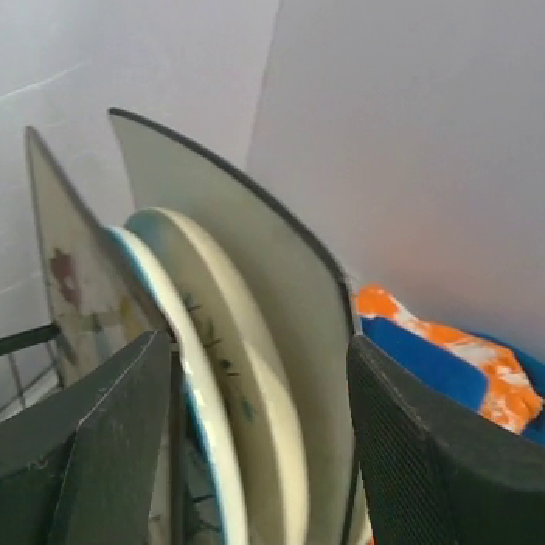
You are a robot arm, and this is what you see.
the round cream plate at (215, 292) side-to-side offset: left 1.7 cm
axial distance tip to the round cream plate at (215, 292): 7.4 cm
